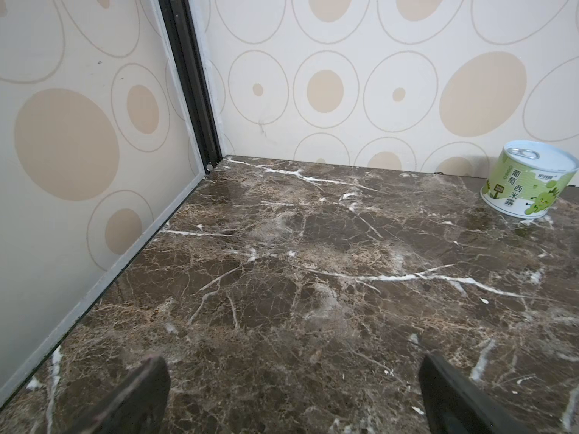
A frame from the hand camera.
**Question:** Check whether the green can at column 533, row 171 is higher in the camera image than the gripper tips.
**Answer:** Yes

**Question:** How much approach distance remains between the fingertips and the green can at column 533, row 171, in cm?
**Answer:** ~21.8 centimetres

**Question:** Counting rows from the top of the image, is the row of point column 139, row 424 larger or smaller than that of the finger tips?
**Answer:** Larger

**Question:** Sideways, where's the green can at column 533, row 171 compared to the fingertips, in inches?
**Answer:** Right: 10.7 inches

